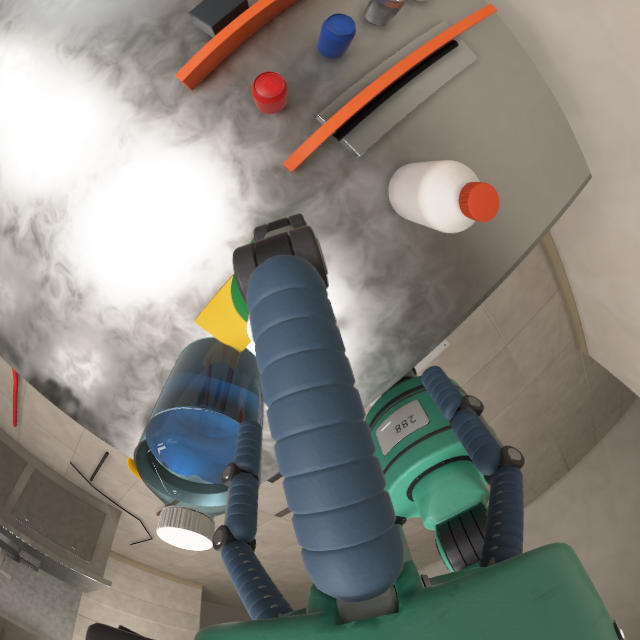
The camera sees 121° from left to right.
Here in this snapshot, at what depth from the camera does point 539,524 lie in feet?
9.74

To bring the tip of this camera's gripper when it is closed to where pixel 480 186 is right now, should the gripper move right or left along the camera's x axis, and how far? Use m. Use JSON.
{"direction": "right", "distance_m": 0.189}

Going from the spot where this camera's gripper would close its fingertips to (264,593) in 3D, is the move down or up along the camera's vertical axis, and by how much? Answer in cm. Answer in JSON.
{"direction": "down", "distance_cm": 8.0}

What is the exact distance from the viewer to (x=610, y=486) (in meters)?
2.42

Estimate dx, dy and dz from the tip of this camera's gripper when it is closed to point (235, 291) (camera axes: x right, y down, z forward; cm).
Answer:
(-9.8, -5.4, 15.4)

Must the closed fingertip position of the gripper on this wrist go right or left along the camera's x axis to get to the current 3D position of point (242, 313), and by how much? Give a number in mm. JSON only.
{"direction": "left", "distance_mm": 91}

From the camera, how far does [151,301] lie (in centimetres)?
54.2

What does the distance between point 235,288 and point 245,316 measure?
0.03 m

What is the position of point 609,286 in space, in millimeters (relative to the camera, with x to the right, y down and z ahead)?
(1549, -179, 1094)

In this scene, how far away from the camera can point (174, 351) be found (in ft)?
1.95

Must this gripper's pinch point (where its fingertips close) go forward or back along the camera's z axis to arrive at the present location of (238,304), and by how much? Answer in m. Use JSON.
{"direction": "forward", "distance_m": 0.155}

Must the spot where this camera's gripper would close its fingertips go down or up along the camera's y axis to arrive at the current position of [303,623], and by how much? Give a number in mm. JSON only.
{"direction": "down", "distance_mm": 20}

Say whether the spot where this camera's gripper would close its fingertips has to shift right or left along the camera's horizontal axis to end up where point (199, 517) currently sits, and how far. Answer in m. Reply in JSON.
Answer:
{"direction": "left", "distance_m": 0.155}

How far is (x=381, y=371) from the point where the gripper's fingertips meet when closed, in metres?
0.53

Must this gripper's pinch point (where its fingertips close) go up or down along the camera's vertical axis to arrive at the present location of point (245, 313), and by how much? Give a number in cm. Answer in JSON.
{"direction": "up", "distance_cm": 3.0}

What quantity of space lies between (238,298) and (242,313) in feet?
0.06

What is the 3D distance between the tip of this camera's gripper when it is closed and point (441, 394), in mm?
71

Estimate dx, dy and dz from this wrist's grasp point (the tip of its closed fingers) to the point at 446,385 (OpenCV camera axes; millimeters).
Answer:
(71, 16, -9)

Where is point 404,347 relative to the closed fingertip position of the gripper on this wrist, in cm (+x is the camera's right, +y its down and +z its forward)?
(18.4, 3.8, 48.1)
